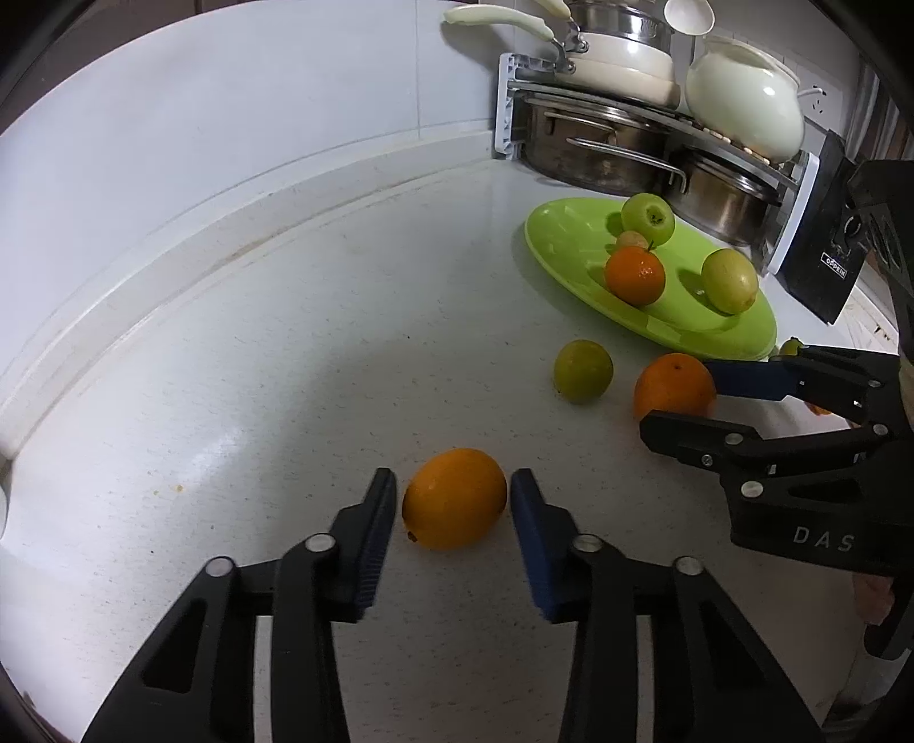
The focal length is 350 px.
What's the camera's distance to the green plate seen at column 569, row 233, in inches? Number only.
10.1
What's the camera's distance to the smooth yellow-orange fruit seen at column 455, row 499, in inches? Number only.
4.0
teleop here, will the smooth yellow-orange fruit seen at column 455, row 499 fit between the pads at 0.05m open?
Yes.
